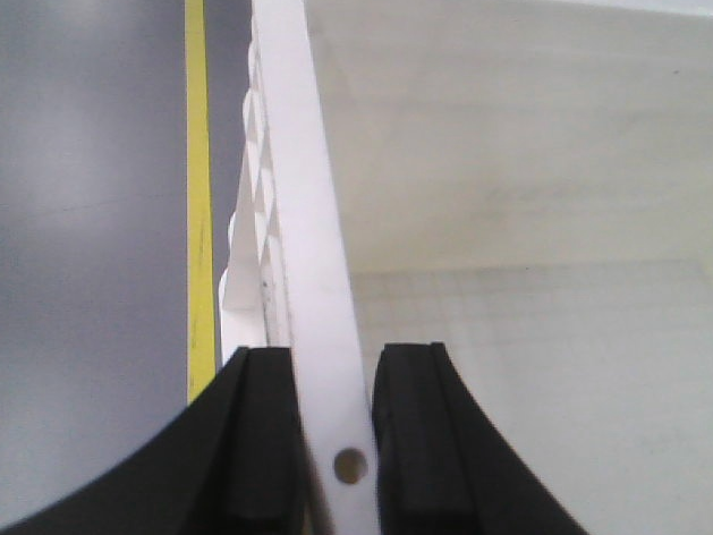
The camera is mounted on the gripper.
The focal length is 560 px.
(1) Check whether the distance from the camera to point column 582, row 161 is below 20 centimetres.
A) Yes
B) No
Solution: B
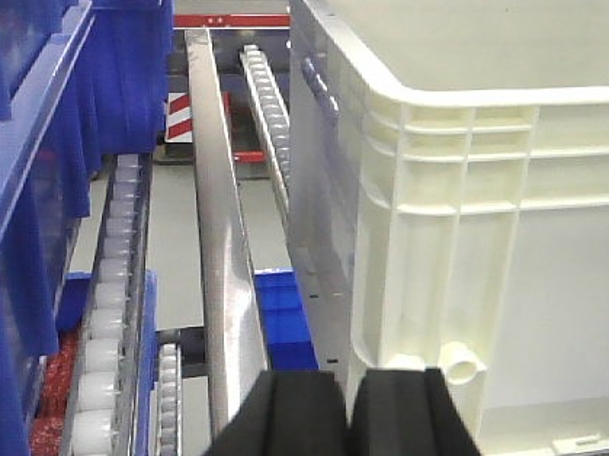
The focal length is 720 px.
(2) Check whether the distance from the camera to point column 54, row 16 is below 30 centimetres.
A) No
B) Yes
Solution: A
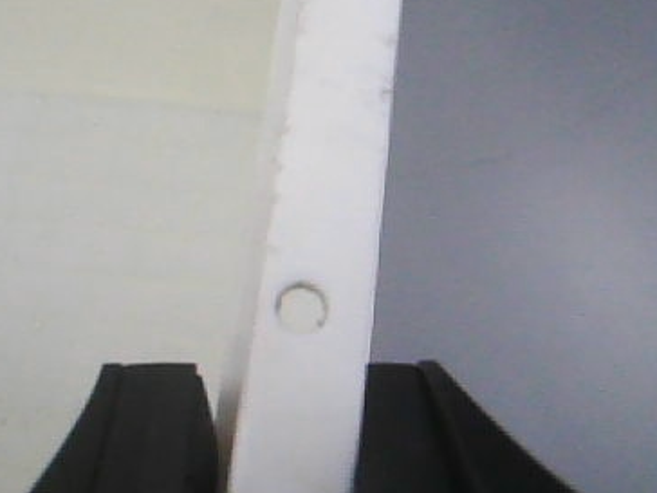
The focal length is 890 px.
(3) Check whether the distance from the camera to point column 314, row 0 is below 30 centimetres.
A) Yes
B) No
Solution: A
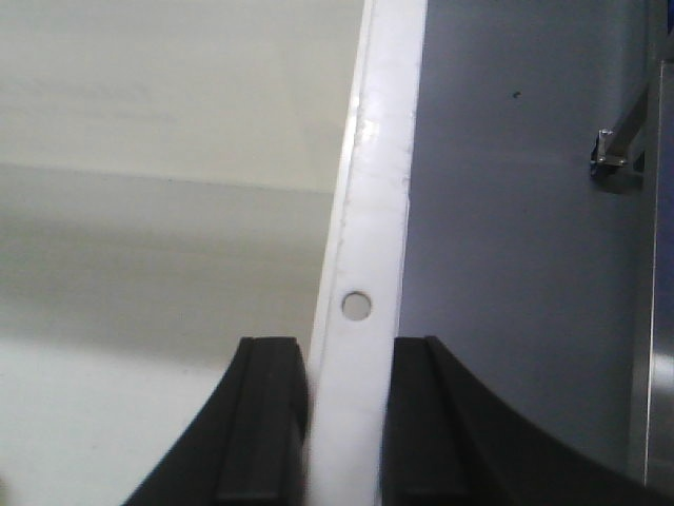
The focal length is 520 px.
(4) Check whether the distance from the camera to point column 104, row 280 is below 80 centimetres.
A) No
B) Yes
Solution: B
